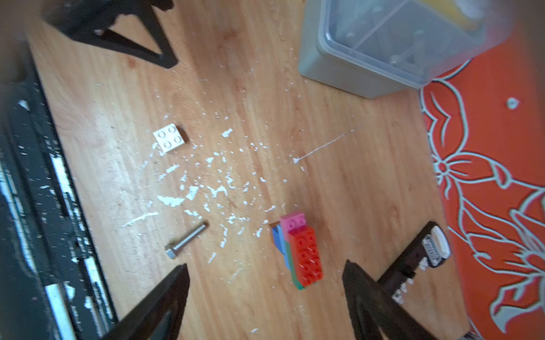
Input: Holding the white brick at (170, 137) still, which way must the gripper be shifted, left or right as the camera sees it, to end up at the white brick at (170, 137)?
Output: Left
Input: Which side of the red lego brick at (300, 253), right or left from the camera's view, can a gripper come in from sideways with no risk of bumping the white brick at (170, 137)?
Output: Right
